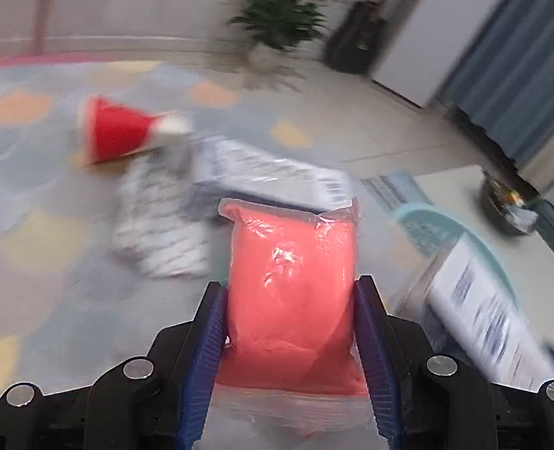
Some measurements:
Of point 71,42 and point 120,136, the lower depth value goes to point 120,136.
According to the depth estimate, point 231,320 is 0.1 meters from the camera.
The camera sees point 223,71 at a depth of 1.9 meters.
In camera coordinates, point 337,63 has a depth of 2.5 meters.
